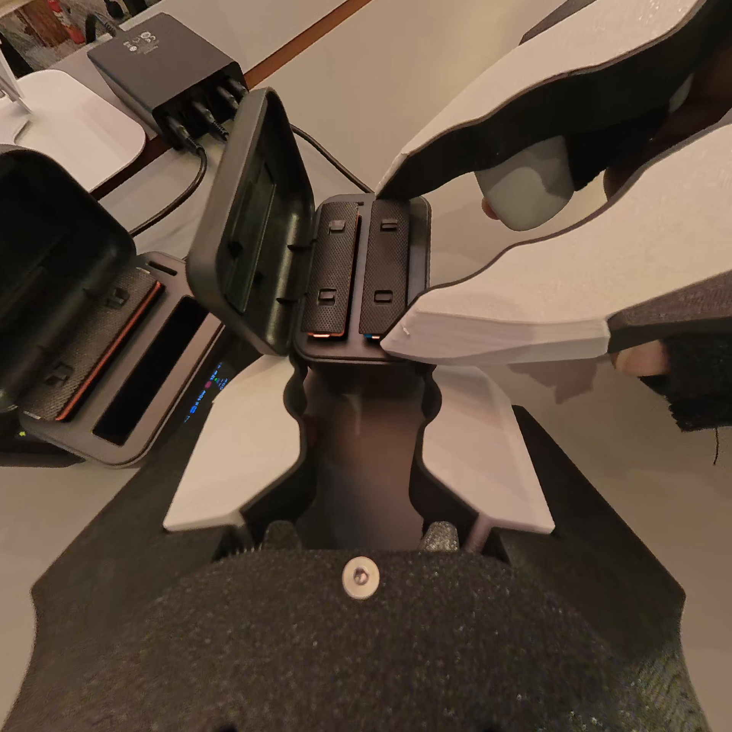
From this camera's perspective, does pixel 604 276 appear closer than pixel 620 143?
Yes

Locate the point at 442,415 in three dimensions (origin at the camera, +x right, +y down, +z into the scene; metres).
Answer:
(0.022, 0.014, 0.087)

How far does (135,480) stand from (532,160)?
145 mm

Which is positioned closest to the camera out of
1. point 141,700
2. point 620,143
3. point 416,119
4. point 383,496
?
point 141,700

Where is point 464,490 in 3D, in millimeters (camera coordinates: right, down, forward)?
(22, 27, 67)

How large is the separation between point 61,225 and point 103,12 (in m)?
2.754

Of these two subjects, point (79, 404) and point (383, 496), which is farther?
point (383, 496)

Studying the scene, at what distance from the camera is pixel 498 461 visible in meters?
0.074

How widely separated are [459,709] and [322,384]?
4.91 inches

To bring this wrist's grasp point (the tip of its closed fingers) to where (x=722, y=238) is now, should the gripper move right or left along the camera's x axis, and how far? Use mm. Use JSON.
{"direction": "right", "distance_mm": 59}

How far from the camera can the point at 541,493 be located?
6.7cm

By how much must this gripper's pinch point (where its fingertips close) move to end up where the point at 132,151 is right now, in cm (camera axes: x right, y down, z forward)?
(-16.4, -14.2, 7.3)

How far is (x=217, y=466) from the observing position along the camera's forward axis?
7.1cm

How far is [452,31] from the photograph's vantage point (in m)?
0.246

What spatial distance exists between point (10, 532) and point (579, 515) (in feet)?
0.733

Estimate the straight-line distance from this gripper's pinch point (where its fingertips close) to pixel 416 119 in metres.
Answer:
0.181

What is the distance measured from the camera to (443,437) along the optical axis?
0.263ft

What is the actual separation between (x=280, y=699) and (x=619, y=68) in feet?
0.441

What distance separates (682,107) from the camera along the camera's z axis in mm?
85

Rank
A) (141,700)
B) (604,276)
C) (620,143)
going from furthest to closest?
(620,143)
(604,276)
(141,700)

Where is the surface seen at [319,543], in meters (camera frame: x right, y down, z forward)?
(-0.020, 0.075, 0.130)

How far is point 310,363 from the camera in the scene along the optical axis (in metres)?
0.108

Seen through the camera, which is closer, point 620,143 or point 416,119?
point 620,143

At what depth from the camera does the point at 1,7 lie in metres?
0.129

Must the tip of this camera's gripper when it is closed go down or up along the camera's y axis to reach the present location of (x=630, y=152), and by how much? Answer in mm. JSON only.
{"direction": "up", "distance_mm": 57}

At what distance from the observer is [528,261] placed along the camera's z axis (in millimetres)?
67
